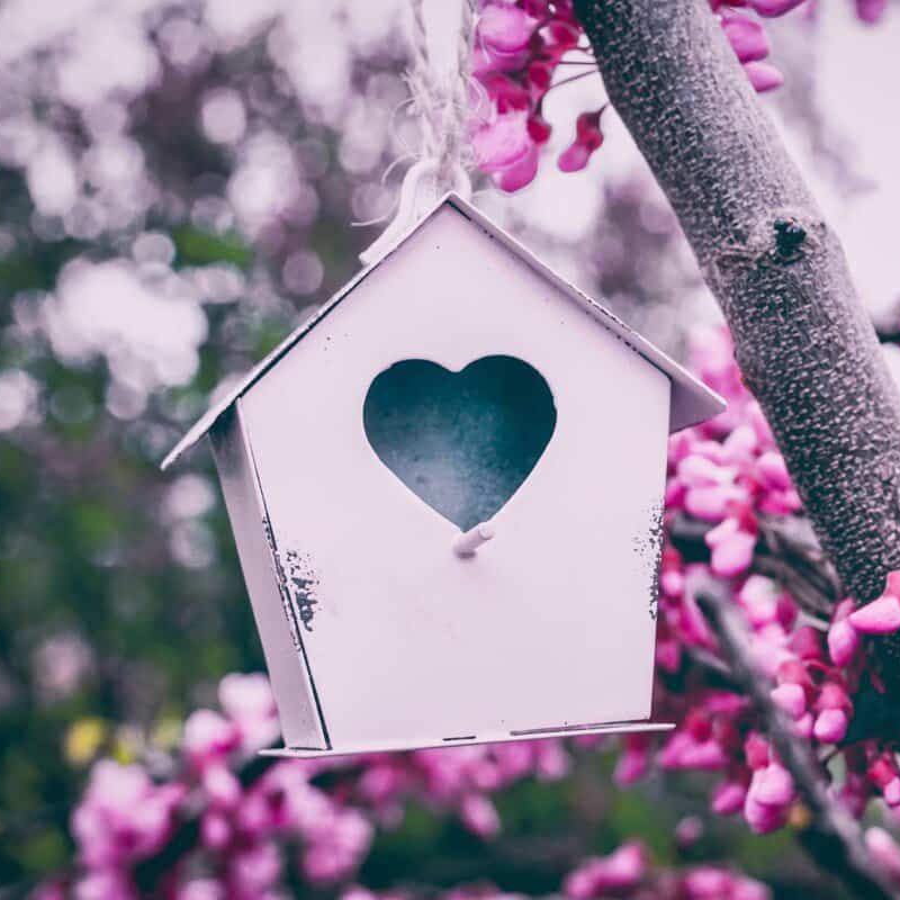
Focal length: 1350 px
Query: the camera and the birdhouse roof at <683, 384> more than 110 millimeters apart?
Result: yep
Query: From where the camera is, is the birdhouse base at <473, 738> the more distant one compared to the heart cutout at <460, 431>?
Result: nope
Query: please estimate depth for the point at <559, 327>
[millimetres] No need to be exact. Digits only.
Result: 249
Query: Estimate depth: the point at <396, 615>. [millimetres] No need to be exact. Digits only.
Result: 234
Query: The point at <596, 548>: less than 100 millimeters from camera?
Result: nope
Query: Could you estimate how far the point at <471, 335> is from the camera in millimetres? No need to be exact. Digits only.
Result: 245
